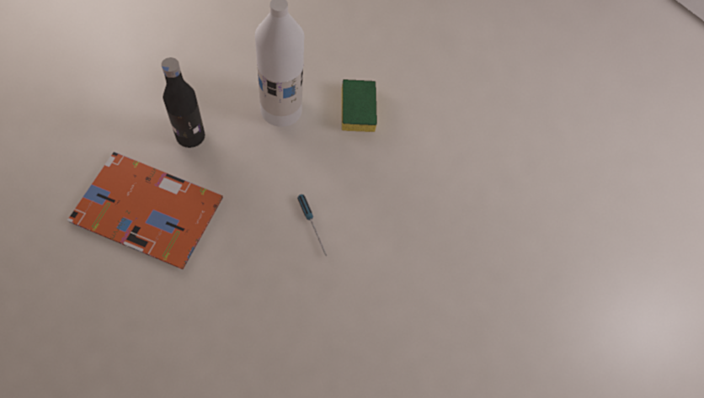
Prompt: What depth does the camera see the screwdriver at <308, 214> at?
Response: The screwdriver at <308, 214> sits about 1.149 m away.

Prompt: Need depth of the bottle at <182, 106> from the camera.
Response: Depth: 1.077 m.

Prompt: the depth at the sponge at <359, 105>?
Response: That's 1.248 m.

Prompt: Please report the distance between the lens and point <273, 98>.
Response: That's 1.156 m.

Prompt: What is the depth value of point <160, 224>?
Response: I'd say 1.118 m.

Prompt: What's the distance to point <269, 15> from the camera position?
Response: Estimated at 1.007 m.

Prompt: Camera-to-point <280, 84> range?
Response: Maybe 1.114 m.

